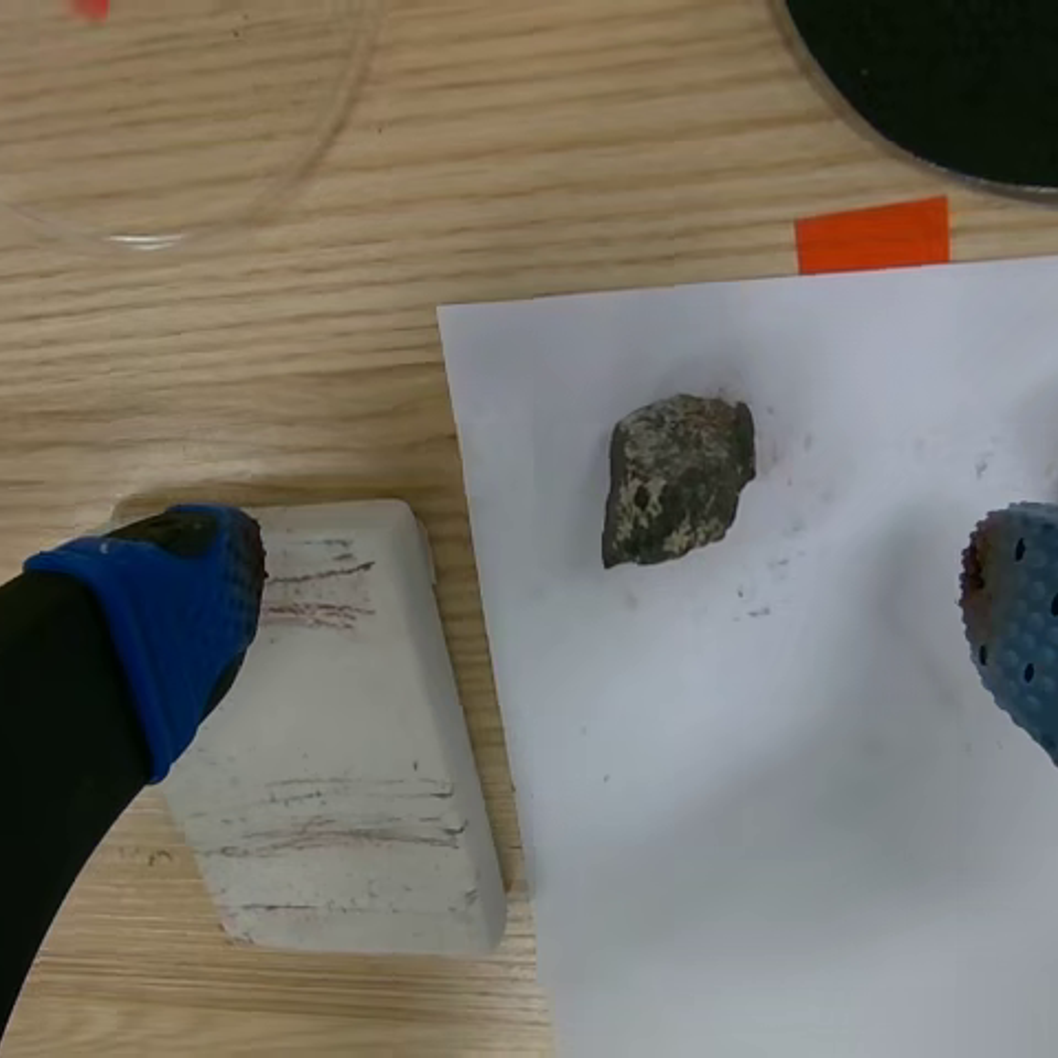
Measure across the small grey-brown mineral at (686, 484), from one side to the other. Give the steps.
Real size ≈ 1.9 cm
Opposite edges: (614, 478), (742, 490)
Size in pixels = sqrt((742 - 614)^2 + (490 - 478)^2) = 129 px
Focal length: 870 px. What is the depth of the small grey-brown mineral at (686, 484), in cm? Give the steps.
Depth = focal length * real size / size in pixels = 870 * 1.9 / 129 = 12.8 cm
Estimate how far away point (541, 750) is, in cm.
17.0
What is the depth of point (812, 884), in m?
0.175
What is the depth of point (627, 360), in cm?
13.3
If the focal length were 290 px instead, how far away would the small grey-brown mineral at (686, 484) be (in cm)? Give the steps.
Depth = focal length * real size / size in pixels = 290 * 1.9 / 129 = 4.3 cm
